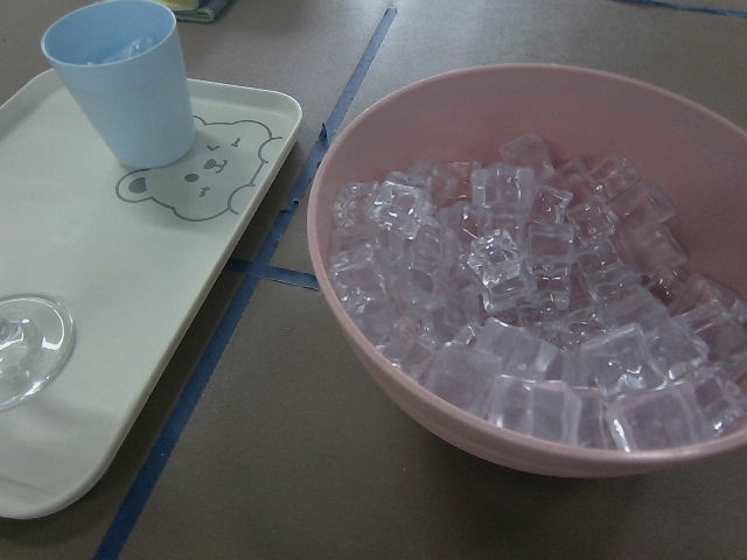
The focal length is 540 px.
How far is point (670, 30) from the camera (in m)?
0.475
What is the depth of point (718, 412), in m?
0.181
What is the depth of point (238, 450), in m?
0.251
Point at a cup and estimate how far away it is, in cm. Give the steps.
Pixel: (114, 51)
Edge pixels: (84, 112), (180, 47)
Span in pixels = √((180 - 84)² + (112 - 47)²) = 116 px
Real span ≈ 7.0 cm
Distance = focal length × real span / span in pixels = 540 × 7.0 / 116 = 32.6 cm
